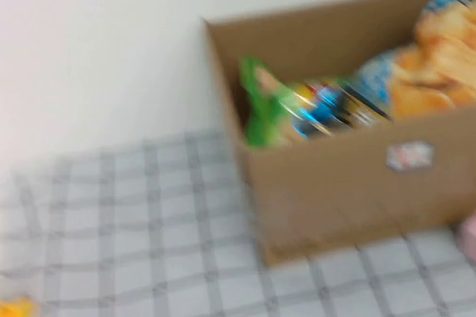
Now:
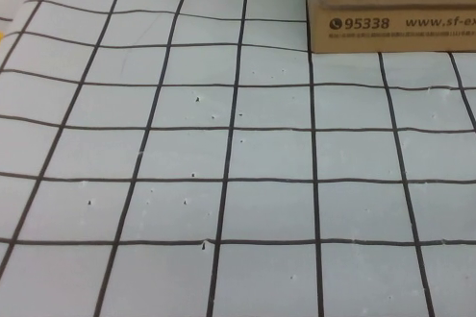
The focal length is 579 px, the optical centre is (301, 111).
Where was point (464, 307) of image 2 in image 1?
out of view
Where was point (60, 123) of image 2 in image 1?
out of view
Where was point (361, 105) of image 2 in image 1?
[305, 313]
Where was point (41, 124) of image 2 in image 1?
out of view
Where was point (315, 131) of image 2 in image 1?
out of view
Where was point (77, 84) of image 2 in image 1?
out of view
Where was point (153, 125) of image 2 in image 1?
out of view
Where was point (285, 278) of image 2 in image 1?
out of view
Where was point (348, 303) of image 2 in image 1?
out of view
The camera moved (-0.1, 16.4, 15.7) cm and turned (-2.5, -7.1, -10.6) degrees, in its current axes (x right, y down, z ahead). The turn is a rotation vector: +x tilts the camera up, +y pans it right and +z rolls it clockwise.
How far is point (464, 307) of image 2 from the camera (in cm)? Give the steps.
In image 1: out of view, so can't triangulate
Depth ~ 26.2 cm
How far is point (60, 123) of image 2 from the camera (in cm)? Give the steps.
In image 1: out of view, so can't triangulate
Depth ~ 34.7 cm
